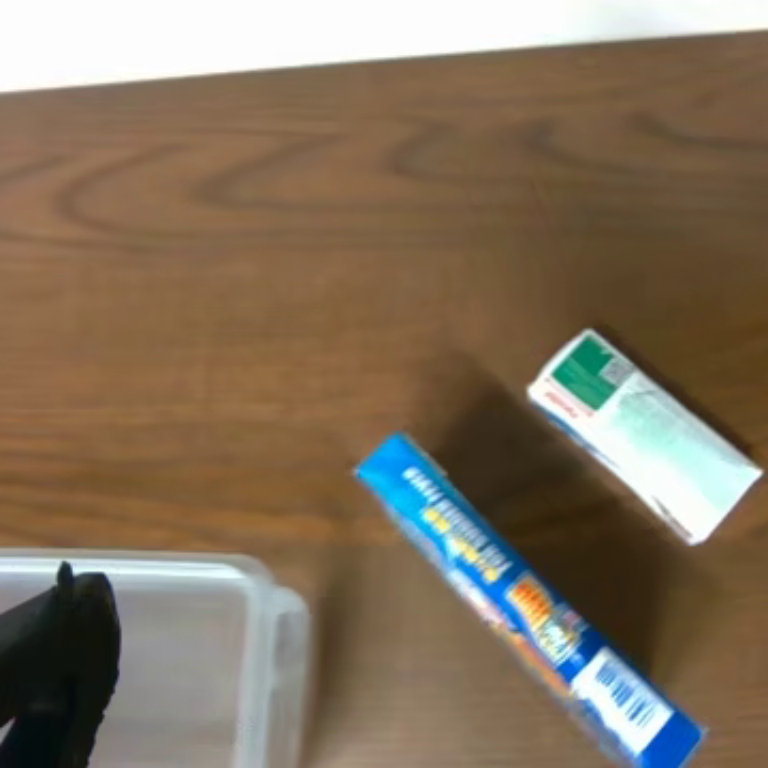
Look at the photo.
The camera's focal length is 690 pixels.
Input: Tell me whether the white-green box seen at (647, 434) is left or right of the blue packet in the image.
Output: right
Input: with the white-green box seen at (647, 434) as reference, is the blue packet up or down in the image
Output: down
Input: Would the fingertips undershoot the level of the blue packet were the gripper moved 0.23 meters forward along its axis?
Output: no
